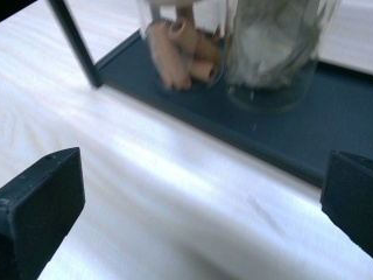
Question: Any idea how far the spot at 92,201 is from the taller jar at 272,53?
a. 16 centimetres
b. 28 centimetres
Answer: a

Question: Depth reading at the taller jar at 272,53?
a. 8 centimetres
b. 17 centimetres
Answer: b

Question: What's the depth to the spot at 107,134?
a. 5 centimetres
b. 10 centimetres
c. 22 centimetres
Answer: c

Question: Estimate how far from the lens the spot at 209,267 is.
a. 40 centimetres
b. 65 centimetres
c. 15 centimetres
d. 25 centimetres
Answer: c

Question: does the spot at 92,201 exceed 30 centimetres in distance from the camera
a. No
b. Yes
Answer: a

Question: How far back from the lens is the spot at 259,259?
a. 15 centimetres
b. 23 centimetres
c. 34 centimetres
Answer: a

